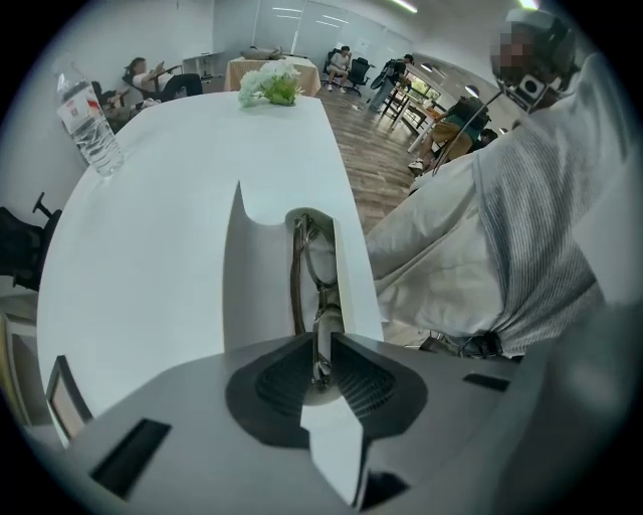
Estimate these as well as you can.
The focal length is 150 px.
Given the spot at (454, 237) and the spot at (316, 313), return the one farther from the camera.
spot at (454, 237)
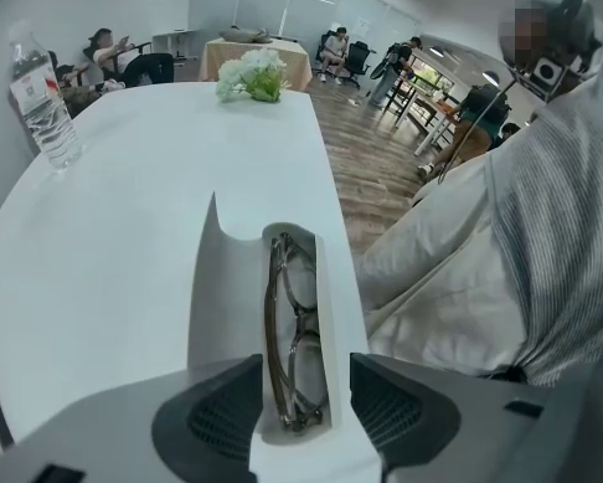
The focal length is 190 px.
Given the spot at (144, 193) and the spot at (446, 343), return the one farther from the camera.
spot at (446, 343)
